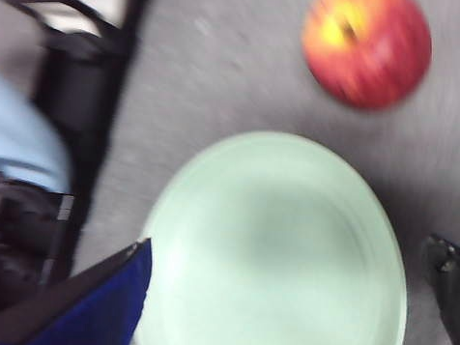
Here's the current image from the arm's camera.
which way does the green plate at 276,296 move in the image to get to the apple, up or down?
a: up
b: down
a: up
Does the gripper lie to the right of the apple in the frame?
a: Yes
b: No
b: No
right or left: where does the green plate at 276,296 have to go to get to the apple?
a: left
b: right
b: right
